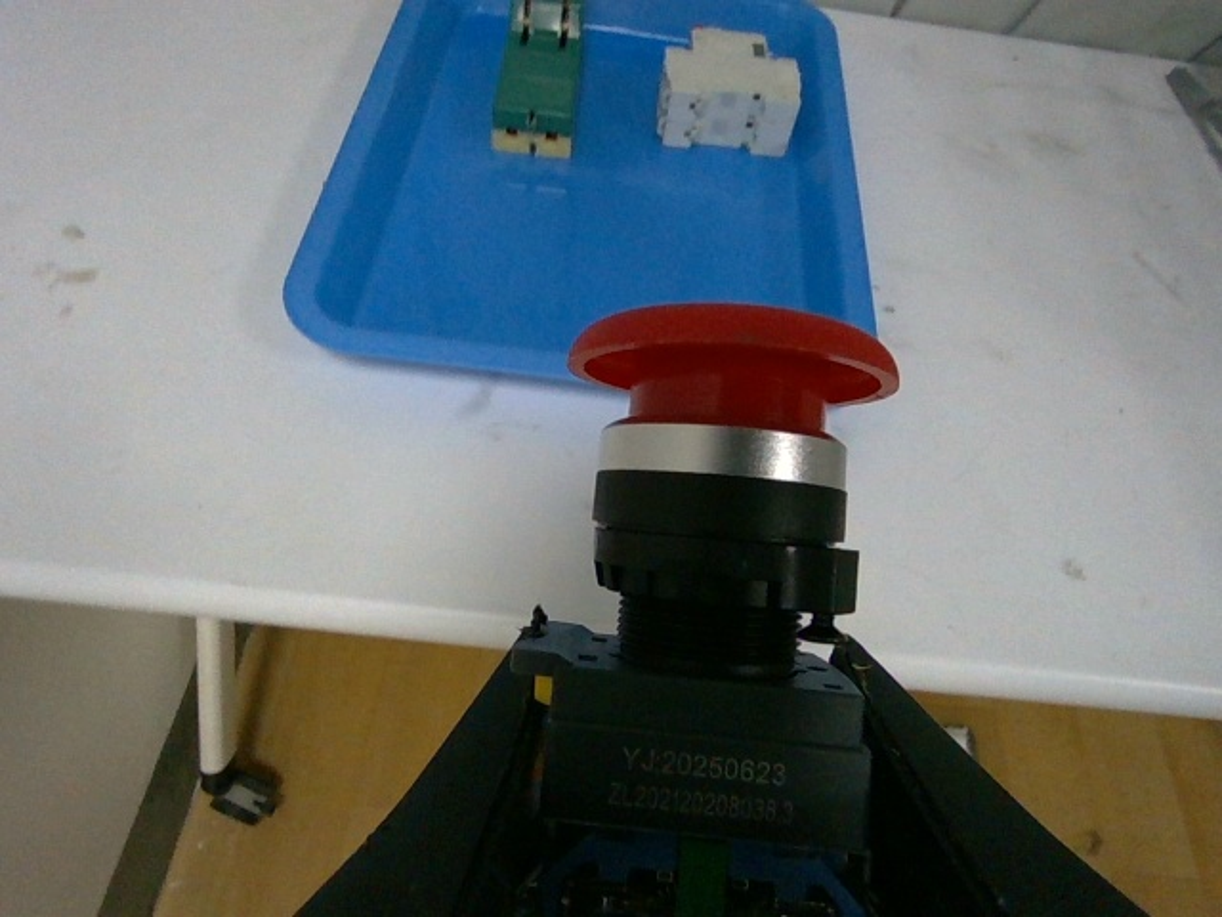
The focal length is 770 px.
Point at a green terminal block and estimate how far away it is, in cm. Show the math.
Position in the image: (541, 71)
Edges: (500, 73), (576, 79)
Size in the image = √((576 - 500)² + (79 - 73)²) = 76 px
Real size ≈ 4.2 cm
Depth = focal length × real size / size in the image = 770 × 4.2 / 76 = 42.6 cm
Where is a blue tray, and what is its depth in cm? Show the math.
Position in the image: (451, 253)
Edges: (323, 190), (856, 190)
Size in the image = 856 - 323 = 533 px
Real size ≈ 26.8 cm
Depth = focal length × real size / size in the image = 770 × 26.8 / 533 = 38.7 cm
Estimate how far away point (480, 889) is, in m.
0.060
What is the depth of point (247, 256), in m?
0.374
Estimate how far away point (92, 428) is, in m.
0.320
